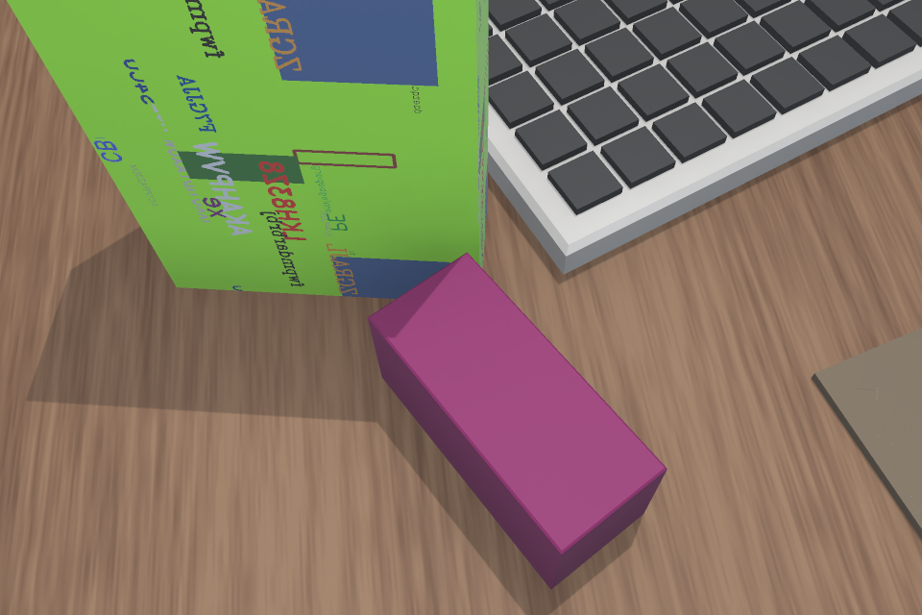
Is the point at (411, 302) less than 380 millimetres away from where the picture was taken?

yes

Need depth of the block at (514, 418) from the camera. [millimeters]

205 millimetres

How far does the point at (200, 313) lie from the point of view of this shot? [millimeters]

263 millimetres

